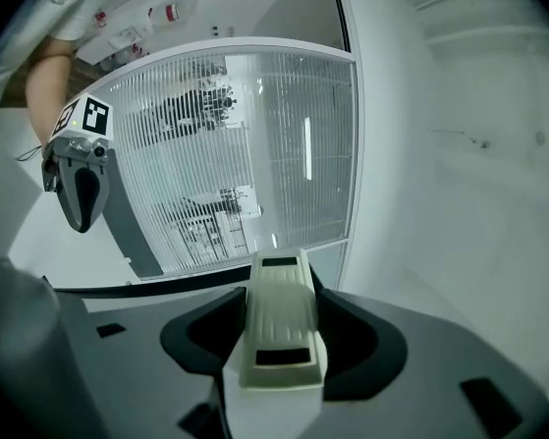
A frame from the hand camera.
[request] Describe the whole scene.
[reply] A gripper with black fingertips is holding a pale, ribbed object in front of a white surface. Beyond it is a white-framed panel of ribbed glass with blurry dark shapes showing through. At the upper left, a person's arm is holding another gripper device with a black-and-white square marker on it.
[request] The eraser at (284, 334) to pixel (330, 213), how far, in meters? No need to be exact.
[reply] 1.00 m
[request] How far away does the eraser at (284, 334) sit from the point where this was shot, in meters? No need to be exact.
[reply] 0.08 m
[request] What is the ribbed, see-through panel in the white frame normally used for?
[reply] Letting light through while blurring the view
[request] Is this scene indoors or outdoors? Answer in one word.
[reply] Indoors
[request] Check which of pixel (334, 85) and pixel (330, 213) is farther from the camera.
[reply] pixel (330, 213)
